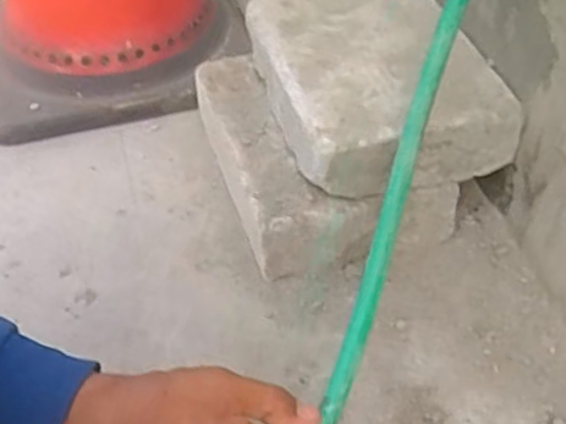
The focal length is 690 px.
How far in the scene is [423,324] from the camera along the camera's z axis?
2.109ft

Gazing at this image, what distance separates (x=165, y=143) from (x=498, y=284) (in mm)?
412

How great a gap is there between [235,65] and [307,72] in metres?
0.15

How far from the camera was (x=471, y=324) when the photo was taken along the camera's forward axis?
64.2 cm

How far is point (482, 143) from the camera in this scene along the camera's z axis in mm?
639

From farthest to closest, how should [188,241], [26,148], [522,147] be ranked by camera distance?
[26,148] > [188,241] > [522,147]

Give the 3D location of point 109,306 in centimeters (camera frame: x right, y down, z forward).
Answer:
(-16.6, 9.0, 65.4)

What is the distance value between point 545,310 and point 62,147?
553mm

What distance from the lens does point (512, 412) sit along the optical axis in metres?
0.58

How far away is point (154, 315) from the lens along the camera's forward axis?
644 mm

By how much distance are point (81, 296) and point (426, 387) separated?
33.3cm

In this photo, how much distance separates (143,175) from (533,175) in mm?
411

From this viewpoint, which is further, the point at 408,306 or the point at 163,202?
the point at 163,202

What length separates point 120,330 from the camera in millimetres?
634

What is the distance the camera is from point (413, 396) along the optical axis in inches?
23.28

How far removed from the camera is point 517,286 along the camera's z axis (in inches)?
26.18

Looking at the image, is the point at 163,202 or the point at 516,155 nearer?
the point at 516,155

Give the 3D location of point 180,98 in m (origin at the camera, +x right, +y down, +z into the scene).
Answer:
(-0.127, -0.140, 0.861)

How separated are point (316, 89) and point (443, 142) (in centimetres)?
12.5

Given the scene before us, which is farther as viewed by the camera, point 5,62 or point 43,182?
point 5,62

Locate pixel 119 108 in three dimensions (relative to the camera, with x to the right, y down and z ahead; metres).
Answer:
(-0.200, -0.126, 0.845)

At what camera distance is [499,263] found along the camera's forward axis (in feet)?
2.25

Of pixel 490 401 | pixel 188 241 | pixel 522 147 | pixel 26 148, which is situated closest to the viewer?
pixel 490 401
